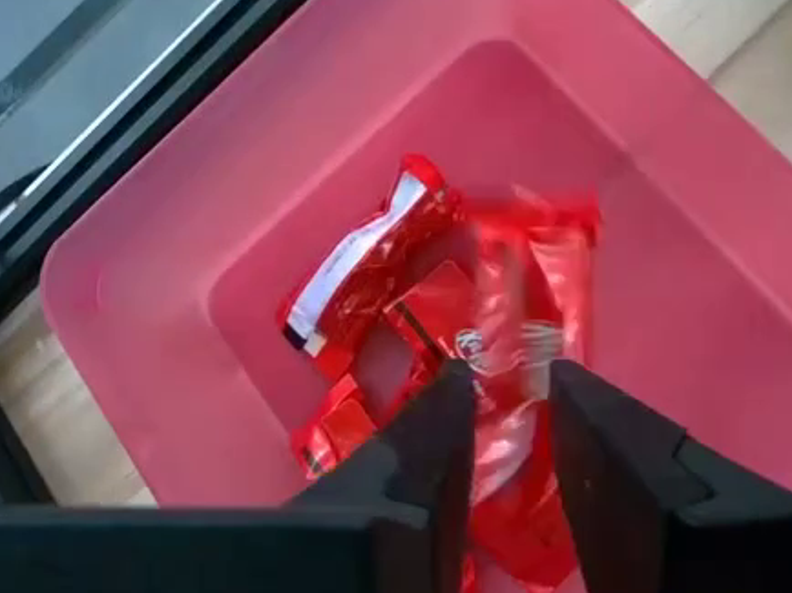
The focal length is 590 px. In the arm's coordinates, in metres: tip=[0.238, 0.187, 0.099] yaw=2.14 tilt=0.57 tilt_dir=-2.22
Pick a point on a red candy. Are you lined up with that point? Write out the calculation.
Red candy: pixel (535, 294)
Spot straight below the gripper: (551, 385)
Gap right in the picture: about 0.000 m
Gap up in the picture: about 0.025 m
Picture right, in the arm's axes = (cos(yaw), sin(yaw)) = (cos(2.14), sin(2.14)) = (-0.539, 0.842)
Picture up, in the arm's axes = (-sin(yaw), cos(yaw)) = (-0.842, -0.539)
Move = gap right * picture right + gap up * picture up = 0.000 * (-0.539, 0.842) + 0.025 * (-0.842, -0.539) = (-0.021, -0.013) m
New position = tip + move = (0.238, 0.187) + (-0.021, -0.013) = (0.217, 0.174) m
Distance to move = sqrt((-0.021)^2 + (-0.013)^2) = 0.025 m
Lined up (within 0.02 m)? 0.025 >= 0.02, so no
